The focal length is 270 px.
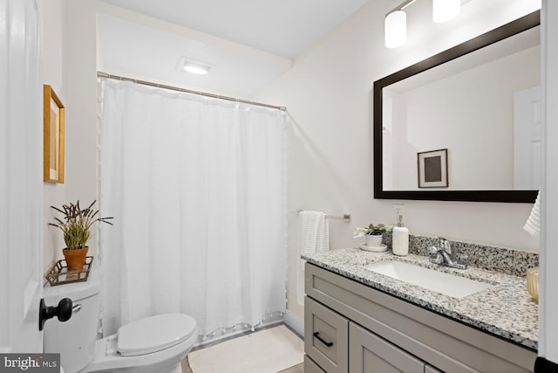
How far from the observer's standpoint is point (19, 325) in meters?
0.48

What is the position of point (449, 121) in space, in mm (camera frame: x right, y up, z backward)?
(837, 317, -1342)

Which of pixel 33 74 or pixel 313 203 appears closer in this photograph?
pixel 33 74

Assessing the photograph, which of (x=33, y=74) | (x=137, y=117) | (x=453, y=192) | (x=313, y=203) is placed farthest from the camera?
(x=313, y=203)

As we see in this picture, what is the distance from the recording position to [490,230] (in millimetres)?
1212

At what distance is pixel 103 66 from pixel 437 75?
2.55 meters

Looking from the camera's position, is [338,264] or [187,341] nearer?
[338,264]

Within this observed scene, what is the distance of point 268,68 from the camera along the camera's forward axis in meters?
2.52

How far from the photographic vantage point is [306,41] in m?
2.23

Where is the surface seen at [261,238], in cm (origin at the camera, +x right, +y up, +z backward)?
(-15, -45, -236)

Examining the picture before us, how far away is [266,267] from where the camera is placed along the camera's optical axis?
2404mm

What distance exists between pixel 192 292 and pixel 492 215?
194 centimetres

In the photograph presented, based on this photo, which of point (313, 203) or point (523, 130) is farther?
point (313, 203)

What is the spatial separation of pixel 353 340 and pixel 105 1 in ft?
7.94

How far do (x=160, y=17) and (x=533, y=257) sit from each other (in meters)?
2.49

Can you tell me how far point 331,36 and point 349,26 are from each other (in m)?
0.17

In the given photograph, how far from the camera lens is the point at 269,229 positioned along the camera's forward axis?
2416 mm

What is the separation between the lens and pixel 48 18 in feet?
4.16

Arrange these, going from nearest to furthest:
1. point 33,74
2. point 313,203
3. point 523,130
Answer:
point 33,74 → point 523,130 → point 313,203

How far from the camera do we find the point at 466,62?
128 centimetres

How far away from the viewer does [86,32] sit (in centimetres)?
172

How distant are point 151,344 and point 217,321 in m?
0.78

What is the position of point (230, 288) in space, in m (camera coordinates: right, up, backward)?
(-0.39, -0.83, -2.23)
